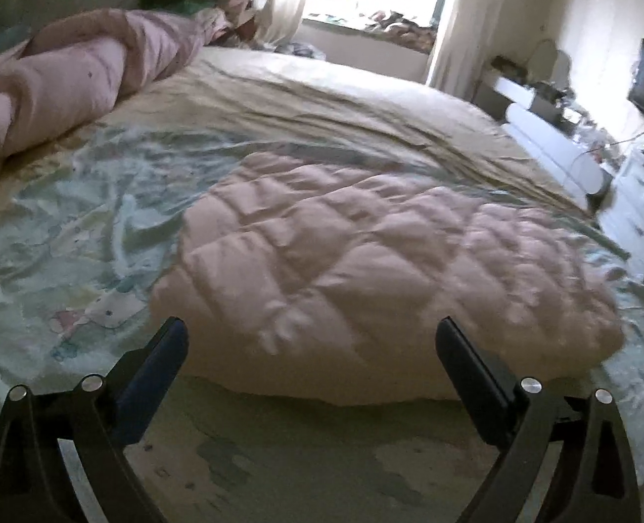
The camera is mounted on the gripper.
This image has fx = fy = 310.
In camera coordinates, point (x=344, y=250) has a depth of 23.7 centimetres.
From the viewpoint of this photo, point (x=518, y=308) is 24.2 centimetres away.
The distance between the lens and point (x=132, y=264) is 30.0 centimetres.
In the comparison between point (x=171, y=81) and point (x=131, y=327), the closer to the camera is point (x=131, y=327).
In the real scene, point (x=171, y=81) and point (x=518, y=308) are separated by 108.6 centimetres, point to point.
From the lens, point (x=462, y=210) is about 34.6 centimetres away.
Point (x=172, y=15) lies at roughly 73.2 centimetres from the camera.
